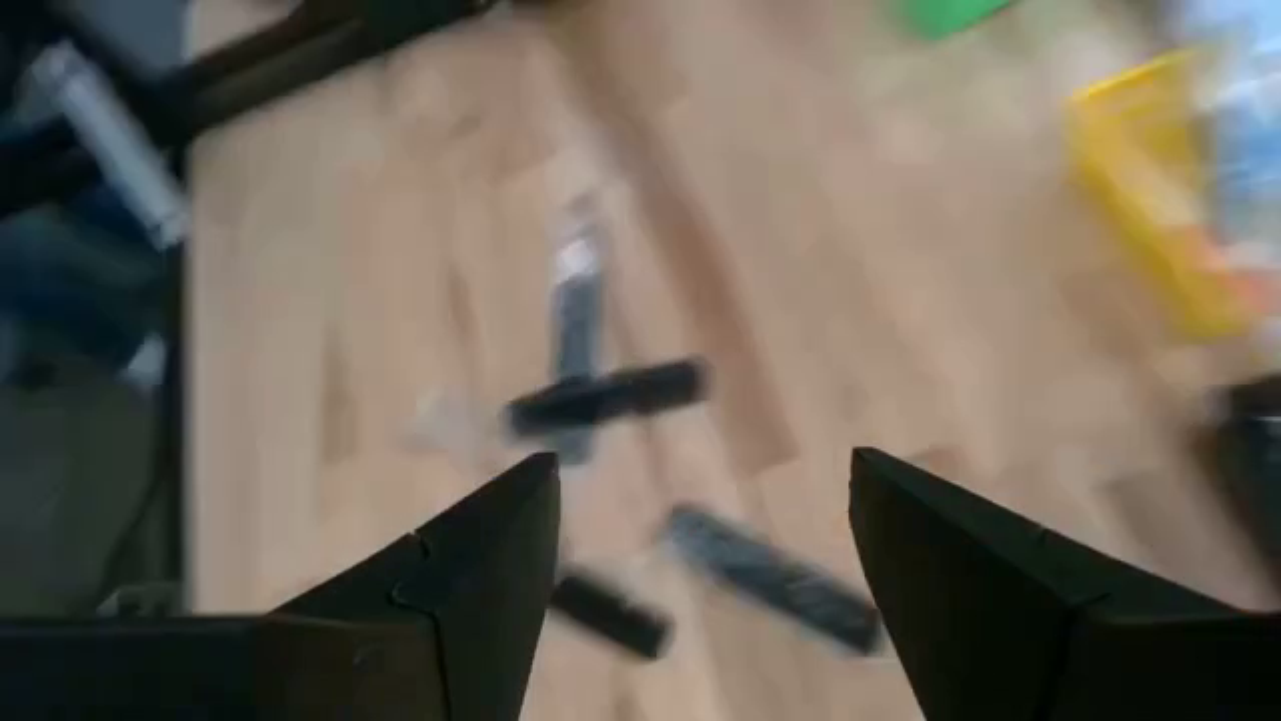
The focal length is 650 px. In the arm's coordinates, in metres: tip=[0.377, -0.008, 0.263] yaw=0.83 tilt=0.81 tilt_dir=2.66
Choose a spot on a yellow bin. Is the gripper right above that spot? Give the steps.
Yellow bin: pixel (1131, 133)
Where the gripper would land: (799, 592)
Gap right in the image ≈ 0.210 m
Gap up in the image ≈ 0.245 m
Image right, in the arm's axes = (cos(yaw), sin(yaw)) = (cos(0.83), sin(0.83)) = (0.675, 0.738)
Image up, in the arm's axes = (-sin(yaw), cos(yaw)) = (-0.738, 0.675)
Move = gap right * image right + gap up * image up = 0.210 * (0.675, 0.738) + 0.245 * (-0.738, 0.675) = (-0.039, 0.320) m
New position = tip + move = (0.377, -0.008) + (-0.039, 0.320) = (0.338, 0.312) m
Distance to move = sqrt((-0.039)^2 + 0.320^2) = 0.322 m
Lined up (within 0.02 m)? 0.322 >= 0.02, so no
